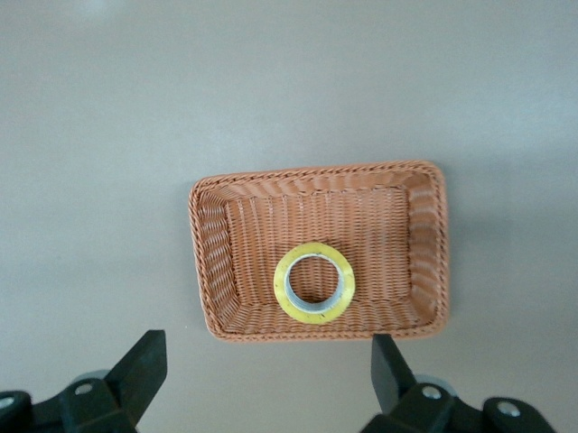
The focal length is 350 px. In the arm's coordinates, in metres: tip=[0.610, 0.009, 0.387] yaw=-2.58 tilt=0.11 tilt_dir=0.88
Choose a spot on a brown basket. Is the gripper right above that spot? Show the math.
Brown basket: pixel (380, 212)
Where the gripper would land: (310, 230)
Offset right in the picture ≈ 0.104 m
Offset up in the picture ≈ 0.029 m
Picture right, in the arm's axes = (cos(yaw), sin(yaw)) = (cos(-2.58), sin(-2.58)) = (-0.846, -0.533)
Picture up, in the arm's axes = (-sin(yaw), cos(yaw)) = (0.533, -0.846)
Move = offset right · picture right + offset up · picture up = 0.104 · (-0.846, -0.533) + 0.029 · (0.533, -0.846) = (-0.073, -0.080) m
New position = tip + move = (0.610, 0.009) + (-0.073, -0.080) = (0.537, -0.071) m
Length of the move = √((-0.073)² + (-0.080)²) = 0.108 m
Lined up (within 0.02 m)? 0.108 ≥ 0.02, so no
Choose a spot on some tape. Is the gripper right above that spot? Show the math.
Tape: pixel (316, 313)
Where the gripper would land: (310, 230)
Offset right in the picture ≈ 0.010 m
Offset up in the picture ≈ -0.107 m
Picture right, in the arm's axes = (cos(yaw), sin(yaw)) = (cos(-2.58), sin(-2.58)) = (-0.846, -0.533)
Picture up, in the arm's axes = (-sin(yaw), cos(yaw)) = (0.533, -0.846)
Move = offset right · picture right + offset up · picture up = 0.010 · (-0.846, -0.533) + (-0.107) · (0.533, -0.846) = (-0.065, 0.085) m
New position = tip + move = (0.610, 0.009) + (-0.065, 0.085) = (0.545, 0.094) m
Length of the move = √((-0.065)² + 0.085²) = 0.107 m
Lined up (within 0.02 m)? 0.107 ≥ 0.02, so no
